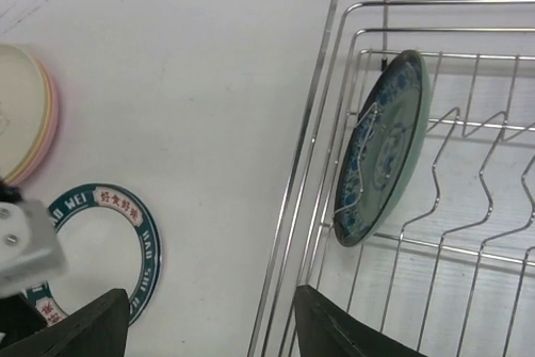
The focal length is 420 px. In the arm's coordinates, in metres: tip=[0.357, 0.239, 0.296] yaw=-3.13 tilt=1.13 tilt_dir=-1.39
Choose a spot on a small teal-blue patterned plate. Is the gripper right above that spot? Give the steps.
Small teal-blue patterned plate: at (381, 146)
Spot straight below the gripper: (322, 321)
Gap right in the image ≈ 0.064 m
Gap up in the image ≈ 0.124 m
Image right, in the arm's axes = (cos(yaw), sin(yaw)) = (cos(-3.13), sin(-3.13)) = (-1.000, -0.012)
Image up, in the arm's axes = (-sin(yaw), cos(yaw)) = (0.012, -1.000)
Move = gap right * image right + gap up * image up = 0.064 * (-1.000, -0.012) + 0.124 * (0.012, -1.000) = (-0.063, -0.125) m
Target = tip + move = (0.357, 0.239) + (-0.063, -0.125) = (0.294, 0.114) m
Distance to move = sqrt((-0.063)^2 + (-0.125)^2) = 0.140 m
Lined up (within 0.02 m)? 0.140 >= 0.02, so no
